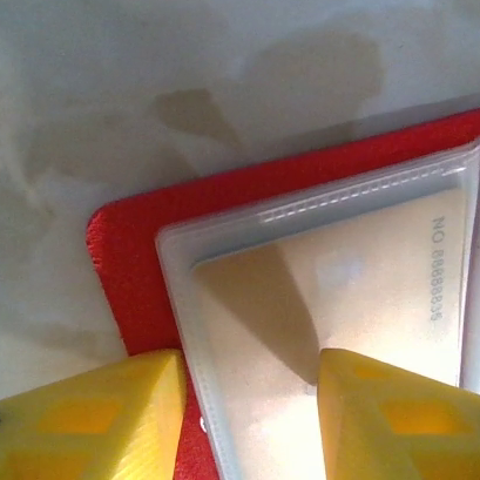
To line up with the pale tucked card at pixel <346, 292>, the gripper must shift right.
